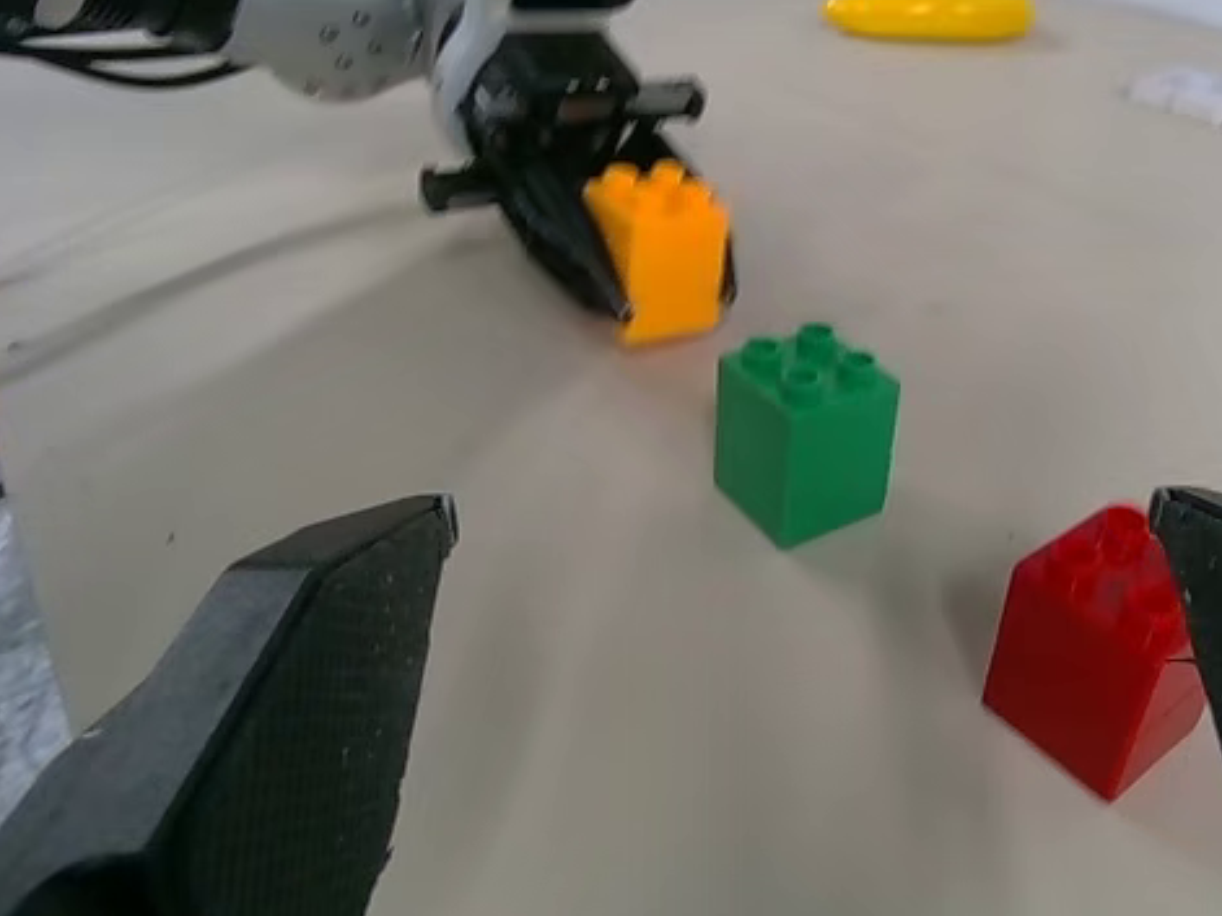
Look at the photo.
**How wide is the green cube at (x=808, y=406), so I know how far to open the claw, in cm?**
About 4.2 centimetres.

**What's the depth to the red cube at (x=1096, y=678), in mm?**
About 178 millimetres.

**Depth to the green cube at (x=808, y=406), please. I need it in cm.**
About 22.7 centimetres.

